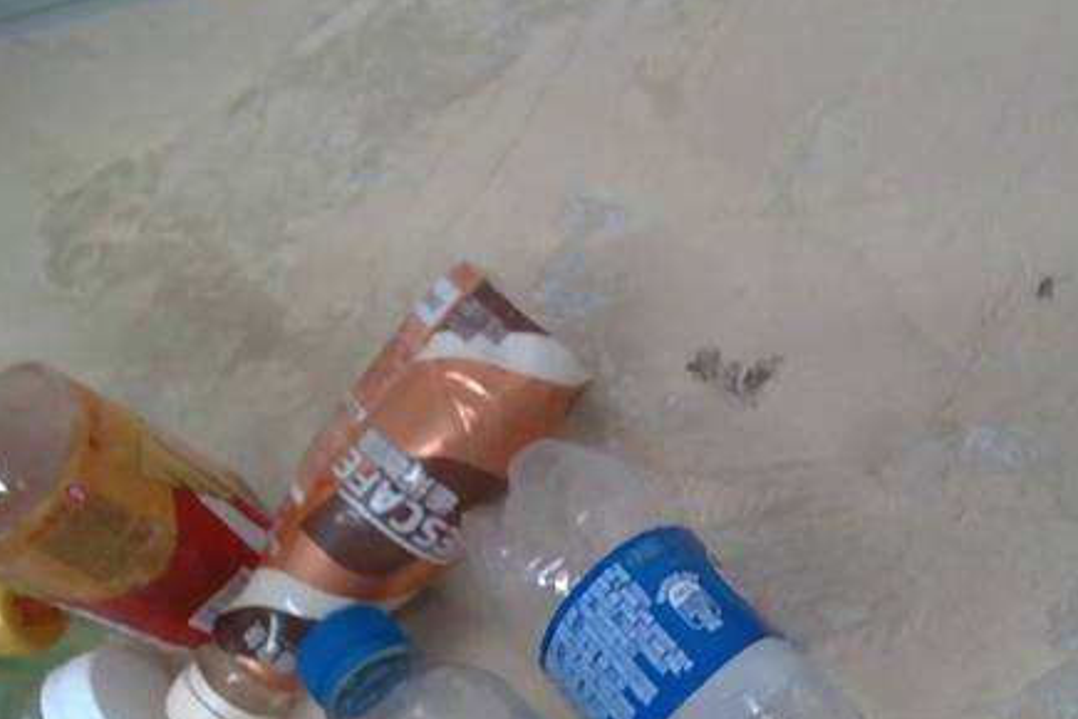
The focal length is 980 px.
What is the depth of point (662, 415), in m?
0.32
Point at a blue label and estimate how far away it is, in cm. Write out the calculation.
Pixel: (650, 626)
Opposite edges: (575, 707), (715, 570)
Size in the image = sqrt((715 - 575)^2 + (707 - 570)^2) = 196 px
Actual size ≈ 4.9 cm
Distance from the camera = focal length * actual size / size in the image = 980 * 4.9 / 196 = 24.5 cm
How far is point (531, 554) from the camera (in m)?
0.25
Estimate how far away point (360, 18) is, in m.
0.46
